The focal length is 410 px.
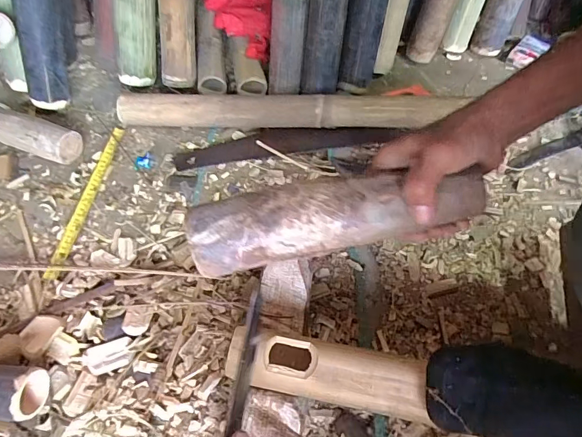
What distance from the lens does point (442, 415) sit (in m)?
0.403

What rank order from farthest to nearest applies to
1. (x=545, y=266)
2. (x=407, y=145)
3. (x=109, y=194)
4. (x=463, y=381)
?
(x=109, y=194) > (x=545, y=266) > (x=463, y=381) > (x=407, y=145)

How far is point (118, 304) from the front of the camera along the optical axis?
1.868 ft

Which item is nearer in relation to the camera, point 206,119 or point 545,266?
point 545,266

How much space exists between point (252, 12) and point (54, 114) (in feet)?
1.367

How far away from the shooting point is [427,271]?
1.995ft

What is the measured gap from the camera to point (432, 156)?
0.315 m

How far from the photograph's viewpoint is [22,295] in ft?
1.877

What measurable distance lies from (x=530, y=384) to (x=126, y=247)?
0.549 m

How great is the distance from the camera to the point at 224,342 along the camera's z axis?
1.794 feet

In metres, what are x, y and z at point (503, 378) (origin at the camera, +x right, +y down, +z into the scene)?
(0.219, 0.165, 0.418)

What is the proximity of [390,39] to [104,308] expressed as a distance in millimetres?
696

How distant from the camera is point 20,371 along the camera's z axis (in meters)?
0.466

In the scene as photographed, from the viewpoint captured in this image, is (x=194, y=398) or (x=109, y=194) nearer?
(x=194, y=398)

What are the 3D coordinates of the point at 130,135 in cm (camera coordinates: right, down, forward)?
(-28.9, -15.1, 73.7)

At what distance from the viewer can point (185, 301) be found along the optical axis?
22.44 inches

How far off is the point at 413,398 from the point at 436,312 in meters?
0.174

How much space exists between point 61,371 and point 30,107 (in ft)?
1.643

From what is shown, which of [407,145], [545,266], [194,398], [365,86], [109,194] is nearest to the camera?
[407,145]

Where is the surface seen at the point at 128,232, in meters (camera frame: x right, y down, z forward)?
(-0.252, 0.021, 0.635)

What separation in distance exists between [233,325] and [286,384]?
0.143 m

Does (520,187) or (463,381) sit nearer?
(463,381)

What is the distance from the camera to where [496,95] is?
0.332 meters
